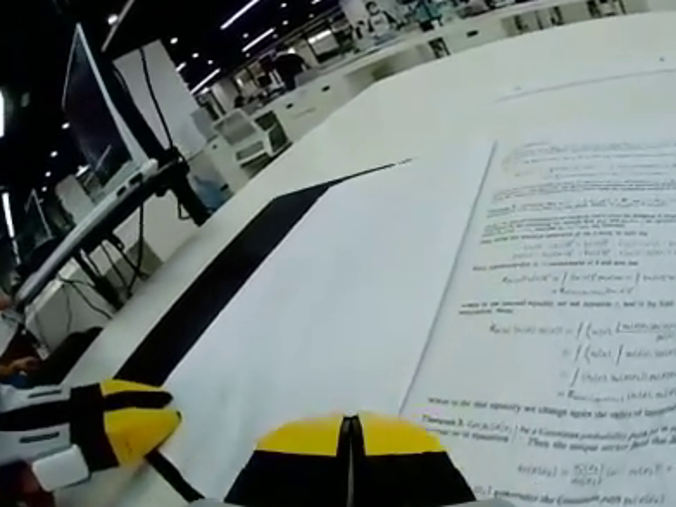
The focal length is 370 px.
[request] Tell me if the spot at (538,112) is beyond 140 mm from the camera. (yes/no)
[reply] Yes.
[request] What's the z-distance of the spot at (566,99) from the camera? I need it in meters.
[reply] Approximately 0.286 m.
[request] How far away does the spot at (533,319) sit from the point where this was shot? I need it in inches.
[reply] About 4.7 in from the camera.
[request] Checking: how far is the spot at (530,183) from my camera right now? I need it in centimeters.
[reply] Approximately 18.9 cm.
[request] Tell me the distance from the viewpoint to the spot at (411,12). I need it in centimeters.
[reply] Maybe 451.0 cm.
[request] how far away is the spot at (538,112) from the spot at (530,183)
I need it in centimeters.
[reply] 15.6 cm or so.
